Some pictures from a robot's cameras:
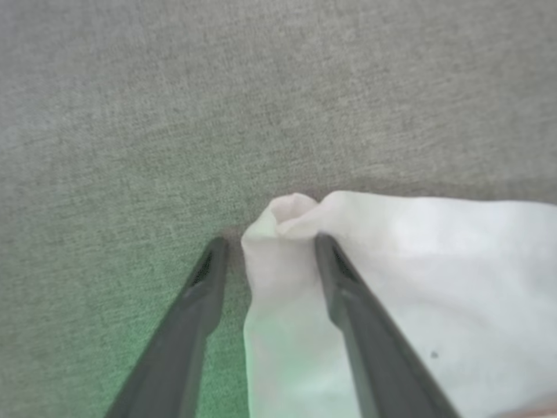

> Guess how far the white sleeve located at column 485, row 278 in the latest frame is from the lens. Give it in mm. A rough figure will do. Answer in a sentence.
Its depth is about 106mm.
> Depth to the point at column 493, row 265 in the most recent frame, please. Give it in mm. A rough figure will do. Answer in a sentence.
The point at column 493, row 265 in the most recent frame sits about 106mm away.
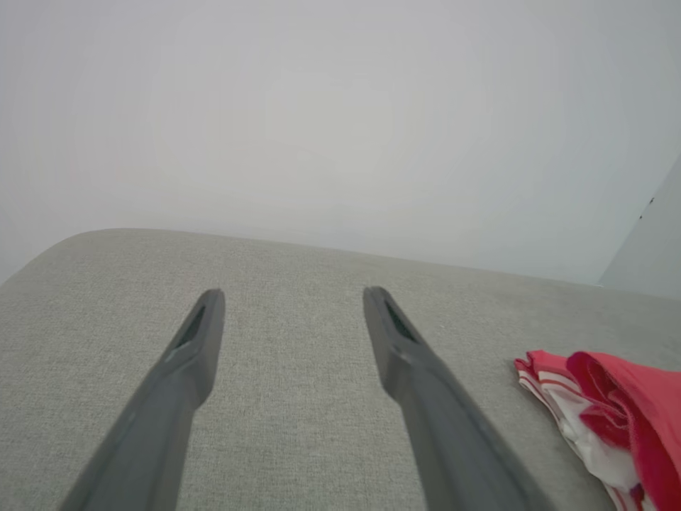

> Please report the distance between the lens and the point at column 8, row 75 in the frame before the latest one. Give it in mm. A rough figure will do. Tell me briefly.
113mm or so.
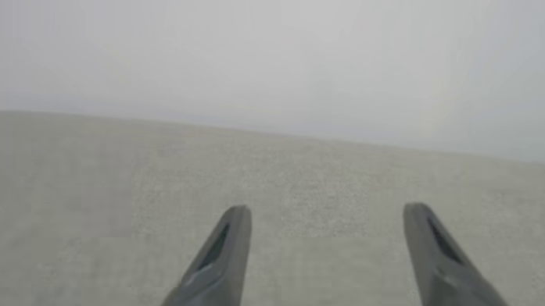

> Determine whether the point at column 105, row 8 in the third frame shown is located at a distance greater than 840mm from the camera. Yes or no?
no
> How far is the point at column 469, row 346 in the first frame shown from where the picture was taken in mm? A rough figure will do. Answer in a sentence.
It's roughly 104mm from the lens.
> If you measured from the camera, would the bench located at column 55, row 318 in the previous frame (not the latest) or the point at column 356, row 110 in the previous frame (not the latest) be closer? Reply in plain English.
Closer: the bench located at column 55, row 318 in the previous frame (not the latest)
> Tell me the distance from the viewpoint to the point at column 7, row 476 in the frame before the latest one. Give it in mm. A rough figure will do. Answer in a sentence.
I'd estimate 170mm.
